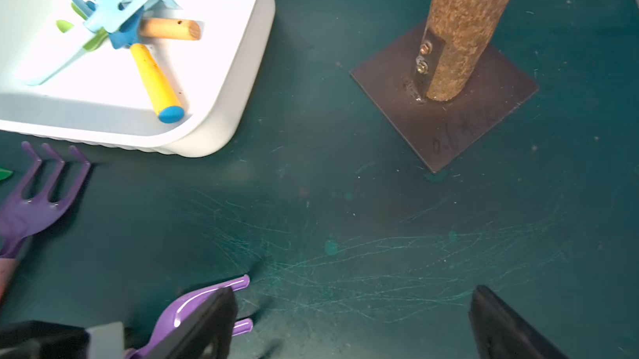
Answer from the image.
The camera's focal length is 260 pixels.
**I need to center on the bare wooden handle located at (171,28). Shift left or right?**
Left.

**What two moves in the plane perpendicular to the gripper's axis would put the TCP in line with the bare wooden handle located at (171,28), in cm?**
Left 22.8 cm, up 7.7 cm.

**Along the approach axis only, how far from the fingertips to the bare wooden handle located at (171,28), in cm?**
Roughly 30.7 cm.

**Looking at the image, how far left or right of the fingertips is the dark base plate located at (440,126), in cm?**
Right 9.6 cm.

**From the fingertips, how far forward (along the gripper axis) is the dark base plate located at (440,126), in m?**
Roughly 0.200 m.

